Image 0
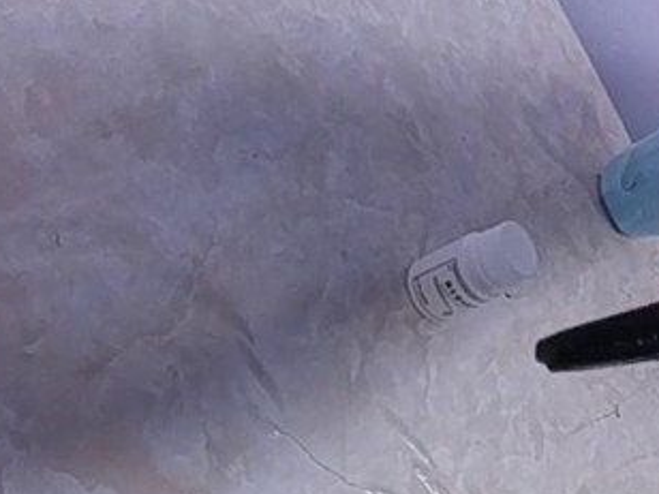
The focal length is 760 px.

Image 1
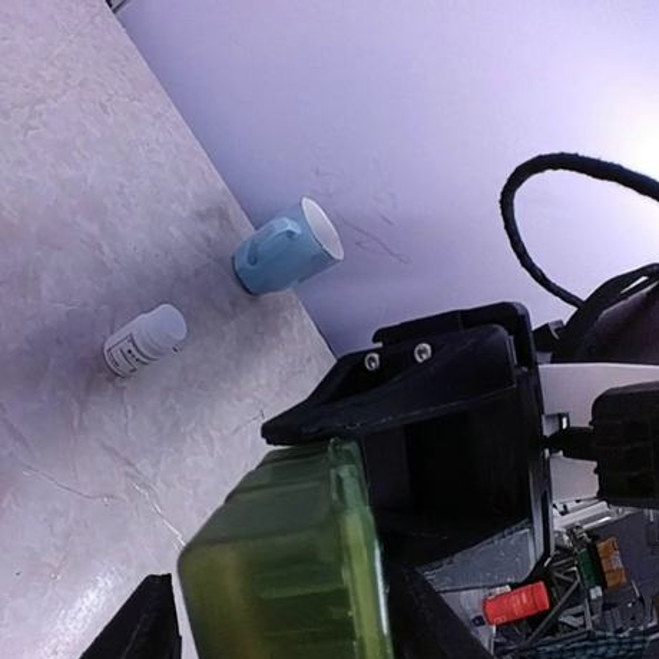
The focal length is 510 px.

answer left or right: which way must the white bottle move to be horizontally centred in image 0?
left
